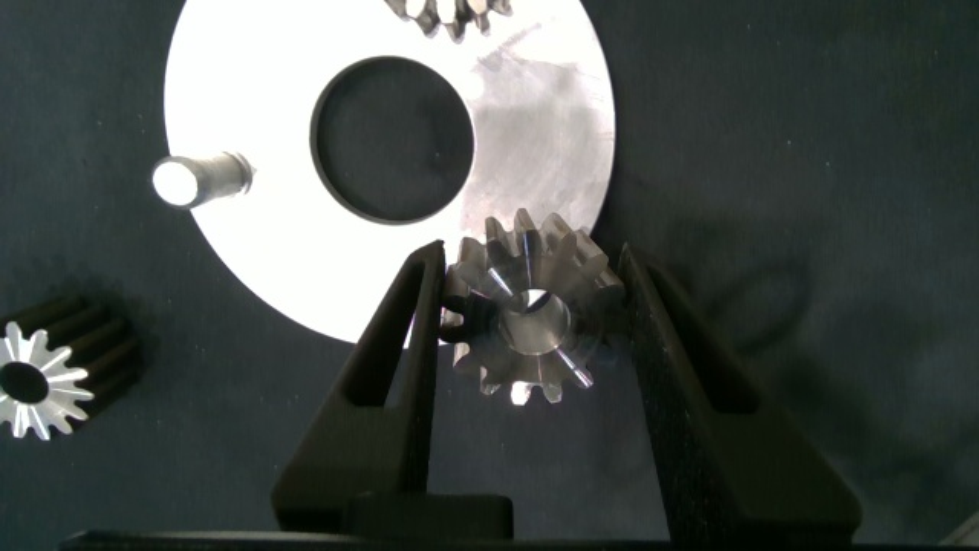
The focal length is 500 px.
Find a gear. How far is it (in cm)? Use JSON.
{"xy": [536, 288], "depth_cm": 10.5}
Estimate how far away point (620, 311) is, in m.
0.11
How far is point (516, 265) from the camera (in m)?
0.10
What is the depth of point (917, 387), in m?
0.19
